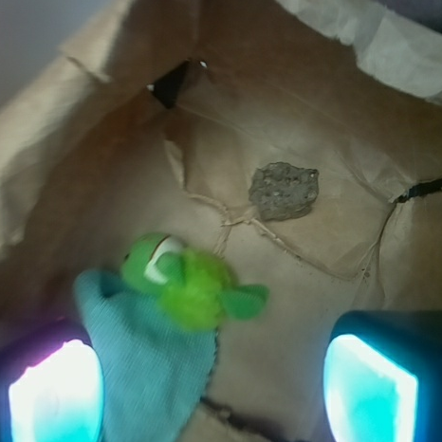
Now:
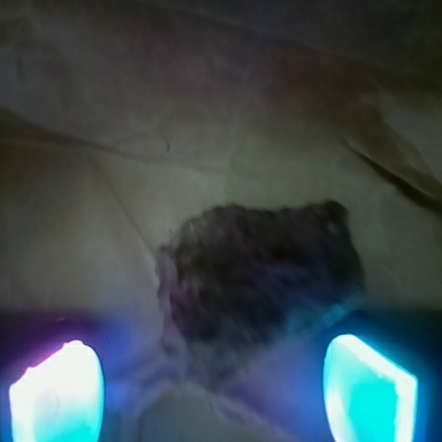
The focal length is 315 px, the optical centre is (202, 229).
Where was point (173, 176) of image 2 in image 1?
[263, 146]
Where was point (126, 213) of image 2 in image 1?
[242, 156]
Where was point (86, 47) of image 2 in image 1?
[247, 90]
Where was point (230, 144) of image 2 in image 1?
[290, 140]
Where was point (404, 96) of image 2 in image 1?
[358, 140]
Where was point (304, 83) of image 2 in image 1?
[324, 125]
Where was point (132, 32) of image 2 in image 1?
[266, 91]
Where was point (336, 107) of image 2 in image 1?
[334, 137]
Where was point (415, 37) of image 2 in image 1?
[362, 122]
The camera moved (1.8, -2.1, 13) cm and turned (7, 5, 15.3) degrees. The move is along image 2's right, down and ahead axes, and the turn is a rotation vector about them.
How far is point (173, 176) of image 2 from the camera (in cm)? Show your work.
Same point in image 1: (263, 146)
Lens distortion: small
Corrected for the turn = (263, 146) rotated by (-7, -5, -15.3) degrees = (216, 177)
Shift in x = 216 - 173 = 43 px
Pixels from centre = 216 - 202 = 14 px
Depth = (focal length * move right - pixels from centre * move ahead) / shift = (315 * 1.8 - 14 * 13) / 43 = (567 - 182) / 43 = 385 / 43 = 9.0 cm
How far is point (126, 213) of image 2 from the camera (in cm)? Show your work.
Same point in image 1: (242, 156)
Lens distortion: small
Corrected for the turn = (242, 156) rotated by (-7, -5, -15.3) degrees = (199, 191)
Shift in x = 199 - 126 = 73 px
Pixels from centre = 199 - 202 = -3 px
Depth = (focal length * move right - pixels from centre * move ahead) / shift = (315 * 1.8 - (-3) * 13) / 73 = (567 - (-39)) / 73 = 606 / 73 = 8.3 cm
